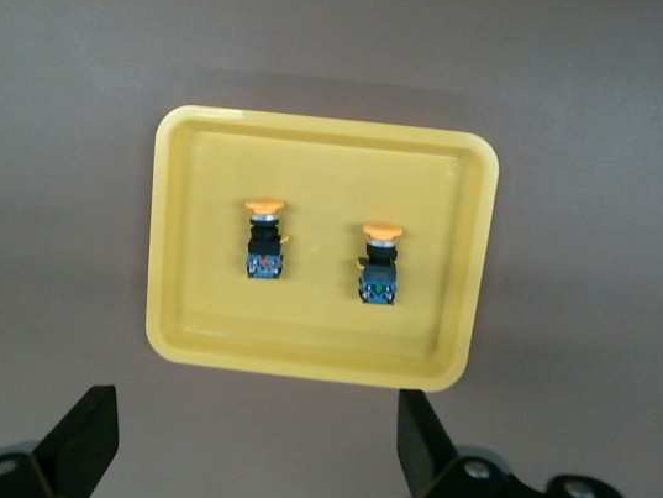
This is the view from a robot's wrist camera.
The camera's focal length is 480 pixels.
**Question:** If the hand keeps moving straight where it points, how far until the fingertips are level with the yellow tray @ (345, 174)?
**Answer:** approximately 335 millimeters

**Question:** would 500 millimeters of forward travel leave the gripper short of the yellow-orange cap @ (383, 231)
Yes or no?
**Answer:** no

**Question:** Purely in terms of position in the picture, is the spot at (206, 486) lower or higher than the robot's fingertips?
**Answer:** lower

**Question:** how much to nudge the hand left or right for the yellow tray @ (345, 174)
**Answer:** 66 millimeters right

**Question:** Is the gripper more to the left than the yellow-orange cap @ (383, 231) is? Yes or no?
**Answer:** yes

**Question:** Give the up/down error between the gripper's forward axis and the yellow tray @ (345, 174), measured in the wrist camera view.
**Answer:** 74 millimeters up

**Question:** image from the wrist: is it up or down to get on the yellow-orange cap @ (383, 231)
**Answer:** up

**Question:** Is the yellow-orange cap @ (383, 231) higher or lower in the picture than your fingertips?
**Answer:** higher

